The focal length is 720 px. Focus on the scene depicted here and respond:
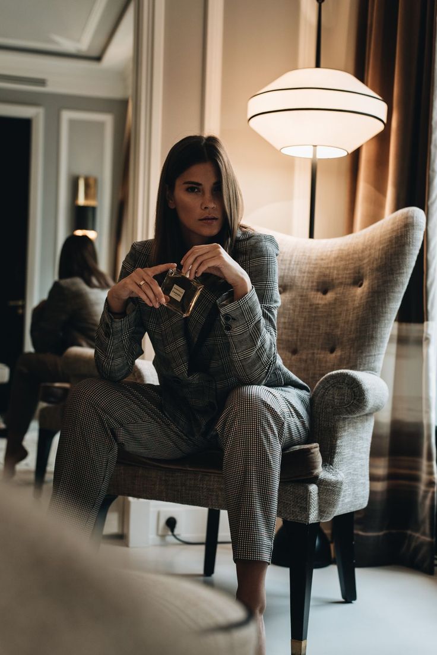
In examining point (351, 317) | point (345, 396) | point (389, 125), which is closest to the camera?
point (345, 396)

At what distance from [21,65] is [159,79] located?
355 centimetres

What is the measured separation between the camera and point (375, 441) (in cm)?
236

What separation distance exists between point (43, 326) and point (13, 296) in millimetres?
2539

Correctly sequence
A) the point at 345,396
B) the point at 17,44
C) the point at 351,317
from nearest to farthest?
the point at 345,396 → the point at 351,317 → the point at 17,44

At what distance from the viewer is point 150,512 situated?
7.92ft

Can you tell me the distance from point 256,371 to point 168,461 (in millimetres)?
303

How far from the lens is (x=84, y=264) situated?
337cm

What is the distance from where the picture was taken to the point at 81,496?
152 cm

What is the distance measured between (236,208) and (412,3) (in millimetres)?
1073

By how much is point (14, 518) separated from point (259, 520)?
1.08m

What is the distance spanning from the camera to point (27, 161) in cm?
569

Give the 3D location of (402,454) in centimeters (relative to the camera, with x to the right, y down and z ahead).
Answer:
(60, 41, 233)

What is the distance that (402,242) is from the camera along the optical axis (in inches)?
75.6

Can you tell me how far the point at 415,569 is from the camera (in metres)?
2.27

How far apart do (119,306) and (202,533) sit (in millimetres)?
1143

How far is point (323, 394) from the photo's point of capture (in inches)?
66.3

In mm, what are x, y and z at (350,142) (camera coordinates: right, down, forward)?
(409, -572, 2232)

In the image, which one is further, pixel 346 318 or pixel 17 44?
pixel 17 44

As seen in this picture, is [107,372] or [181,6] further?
[181,6]

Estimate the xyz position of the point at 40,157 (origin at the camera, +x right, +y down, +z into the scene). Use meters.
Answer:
(-1.38, -1.32, 5.59)

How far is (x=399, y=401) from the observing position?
92.0 inches

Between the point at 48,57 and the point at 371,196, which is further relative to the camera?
the point at 48,57
